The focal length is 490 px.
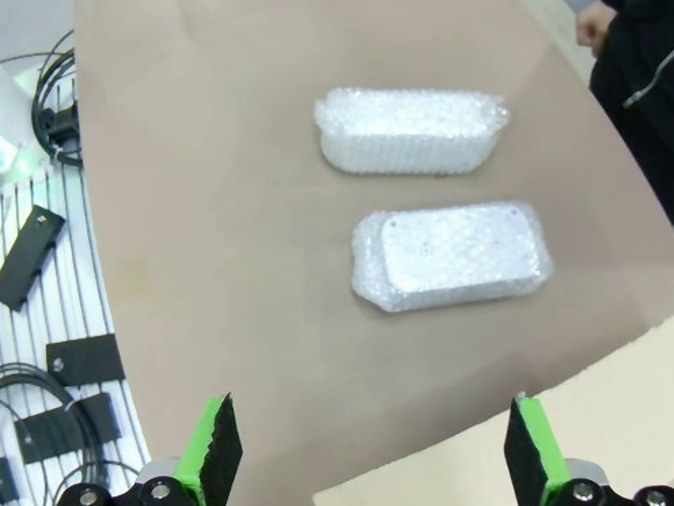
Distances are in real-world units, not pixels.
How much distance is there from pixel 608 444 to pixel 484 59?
452mm

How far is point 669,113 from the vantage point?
0.53 meters

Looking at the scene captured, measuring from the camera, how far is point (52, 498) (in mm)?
498

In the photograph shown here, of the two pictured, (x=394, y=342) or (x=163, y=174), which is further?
(x=163, y=174)

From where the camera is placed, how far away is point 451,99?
1.420ft

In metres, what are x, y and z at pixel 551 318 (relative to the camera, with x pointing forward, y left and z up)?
(0.441, -0.206, -0.063)

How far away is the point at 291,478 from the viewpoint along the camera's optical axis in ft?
1.29

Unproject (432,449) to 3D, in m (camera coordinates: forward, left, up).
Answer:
(0.284, -0.059, -0.121)

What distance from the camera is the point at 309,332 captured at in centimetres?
43.7

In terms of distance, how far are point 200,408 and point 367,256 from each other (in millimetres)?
200

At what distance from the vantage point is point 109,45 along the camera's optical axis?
56.4 centimetres

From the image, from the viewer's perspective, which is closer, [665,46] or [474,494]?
[474,494]

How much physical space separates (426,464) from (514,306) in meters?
0.21

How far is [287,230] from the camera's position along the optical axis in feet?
1.54

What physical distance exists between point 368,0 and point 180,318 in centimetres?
45.4

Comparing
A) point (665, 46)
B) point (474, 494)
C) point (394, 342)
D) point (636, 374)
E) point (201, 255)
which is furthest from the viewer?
point (665, 46)

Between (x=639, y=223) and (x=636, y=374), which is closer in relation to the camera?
(x=636, y=374)

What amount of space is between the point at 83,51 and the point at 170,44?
0.428 ft

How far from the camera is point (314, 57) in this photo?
0.55 metres

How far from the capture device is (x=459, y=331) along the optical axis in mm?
438

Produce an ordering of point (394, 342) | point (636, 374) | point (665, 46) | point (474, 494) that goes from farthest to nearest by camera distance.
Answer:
point (665, 46), point (394, 342), point (636, 374), point (474, 494)

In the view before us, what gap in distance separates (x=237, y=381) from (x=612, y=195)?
43.9cm

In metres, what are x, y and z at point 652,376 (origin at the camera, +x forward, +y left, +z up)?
(0.300, -0.231, -0.088)
